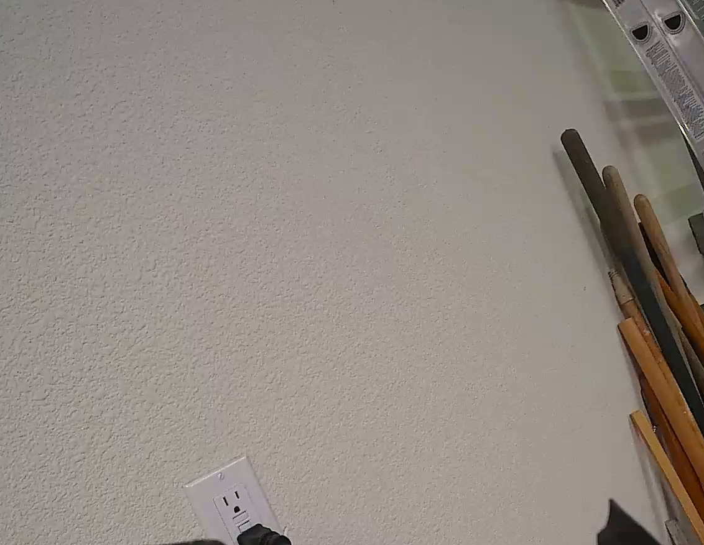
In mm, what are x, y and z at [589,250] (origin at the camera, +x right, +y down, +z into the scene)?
(443, -54, 1122)

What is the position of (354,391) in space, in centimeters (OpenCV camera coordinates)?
(0.1, 12.9, 68.0)

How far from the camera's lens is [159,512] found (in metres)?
0.506

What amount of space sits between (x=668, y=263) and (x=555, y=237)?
31.4 centimetres

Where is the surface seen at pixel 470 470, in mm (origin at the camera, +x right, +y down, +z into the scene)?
(153, 250, 754)

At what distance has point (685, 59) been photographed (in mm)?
1224

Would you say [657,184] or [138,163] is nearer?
[138,163]

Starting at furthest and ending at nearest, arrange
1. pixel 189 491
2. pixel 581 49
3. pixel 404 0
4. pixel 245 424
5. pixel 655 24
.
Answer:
pixel 581 49, pixel 655 24, pixel 404 0, pixel 245 424, pixel 189 491

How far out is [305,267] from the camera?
69.7 cm

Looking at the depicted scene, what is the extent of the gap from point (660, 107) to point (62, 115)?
154.0 centimetres

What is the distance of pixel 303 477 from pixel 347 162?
39.8cm

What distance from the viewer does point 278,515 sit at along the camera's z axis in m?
0.571

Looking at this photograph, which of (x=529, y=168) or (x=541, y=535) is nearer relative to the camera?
(x=541, y=535)

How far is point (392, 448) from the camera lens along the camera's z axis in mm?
685

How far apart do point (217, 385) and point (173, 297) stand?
93 mm

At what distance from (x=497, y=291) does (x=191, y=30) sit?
0.531 metres

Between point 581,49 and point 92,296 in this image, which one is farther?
point 581,49

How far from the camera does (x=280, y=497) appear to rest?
57.8 centimetres

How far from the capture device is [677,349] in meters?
1.088

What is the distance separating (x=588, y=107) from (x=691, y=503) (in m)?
0.842

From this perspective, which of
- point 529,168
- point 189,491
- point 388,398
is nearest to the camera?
point 189,491

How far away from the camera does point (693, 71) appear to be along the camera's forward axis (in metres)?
1.221

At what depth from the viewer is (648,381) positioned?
1079mm
